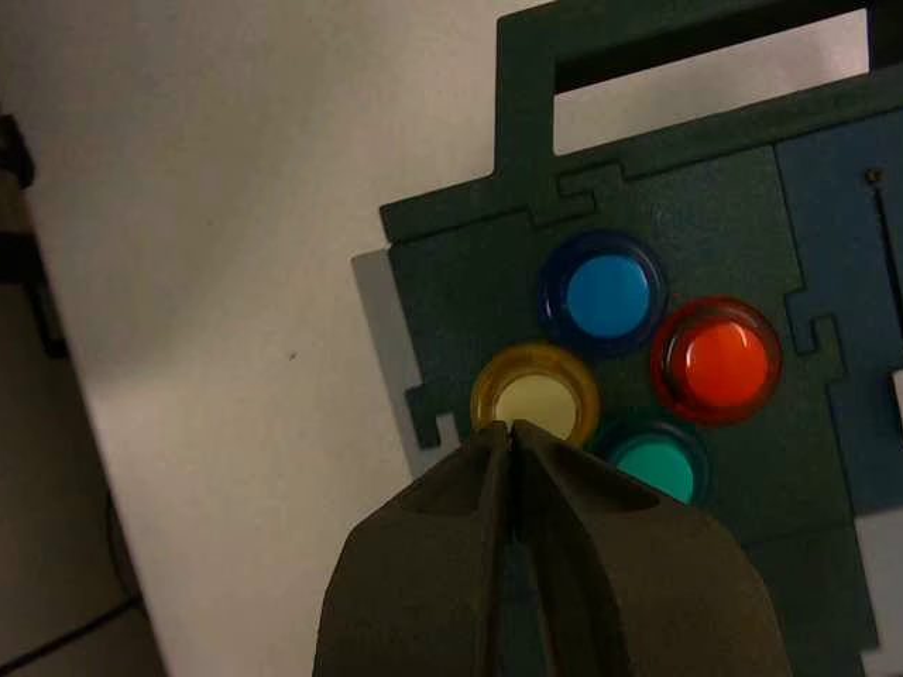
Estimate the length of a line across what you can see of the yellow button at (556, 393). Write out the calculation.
Actual size ≈ 3.2 cm
Endpoints: (477, 379), (600, 402)
Size in the image = √((600 - 477)² + (402 - 379)²) = 125 px
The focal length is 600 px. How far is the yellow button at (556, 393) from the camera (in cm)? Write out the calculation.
Depth = focal length × actual size / size in the image = 600 × 3.2 / 125 = 15.4 cm
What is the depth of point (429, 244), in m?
0.153
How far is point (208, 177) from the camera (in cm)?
24.2
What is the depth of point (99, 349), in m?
0.253
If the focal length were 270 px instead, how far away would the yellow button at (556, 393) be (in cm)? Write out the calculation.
Depth = focal length × actual size / size in the image = 270 × 3.2 / 125 = 6.9 cm
